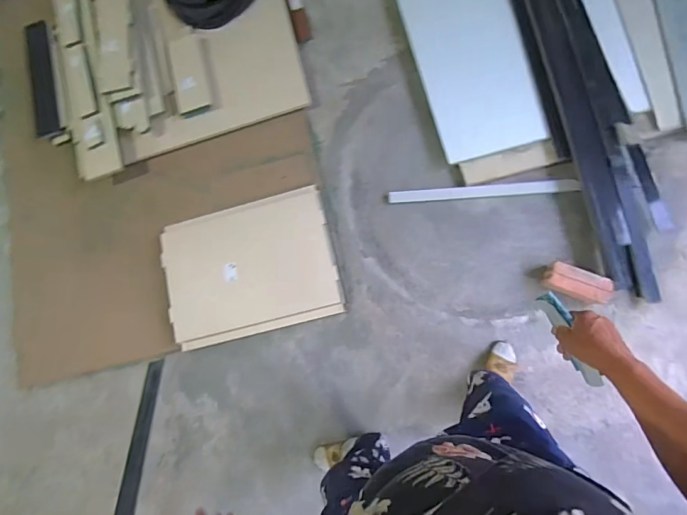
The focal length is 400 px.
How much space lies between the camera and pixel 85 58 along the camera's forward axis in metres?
1.28

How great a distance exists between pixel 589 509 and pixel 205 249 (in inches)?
46.55

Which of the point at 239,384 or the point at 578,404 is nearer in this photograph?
the point at 578,404

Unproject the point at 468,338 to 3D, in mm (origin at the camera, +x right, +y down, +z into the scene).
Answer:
(381, 248, 1209)

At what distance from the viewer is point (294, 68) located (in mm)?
1339

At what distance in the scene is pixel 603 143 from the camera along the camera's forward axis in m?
1.16

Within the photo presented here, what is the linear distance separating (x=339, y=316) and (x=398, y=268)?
242 mm

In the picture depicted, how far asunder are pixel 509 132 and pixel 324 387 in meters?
0.99

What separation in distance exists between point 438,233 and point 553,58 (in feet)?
2.01

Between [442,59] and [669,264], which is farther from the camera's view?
[442,59]

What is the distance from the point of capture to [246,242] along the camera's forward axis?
4.183 feet

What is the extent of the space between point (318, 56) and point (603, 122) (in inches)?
35.83

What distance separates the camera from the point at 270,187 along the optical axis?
4.296ft

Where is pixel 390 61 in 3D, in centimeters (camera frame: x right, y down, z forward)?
(15.4, -64.8, 131.4)

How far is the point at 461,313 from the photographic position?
1.21 m

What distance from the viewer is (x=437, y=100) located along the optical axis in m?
1.28

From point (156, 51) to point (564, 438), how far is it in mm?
1729

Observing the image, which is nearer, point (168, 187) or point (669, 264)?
point (669, 264)

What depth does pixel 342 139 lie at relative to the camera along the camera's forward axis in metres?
1.33

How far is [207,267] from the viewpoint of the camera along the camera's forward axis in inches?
49.39

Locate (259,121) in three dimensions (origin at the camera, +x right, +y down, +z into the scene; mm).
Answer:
(-277, -447, 1304)
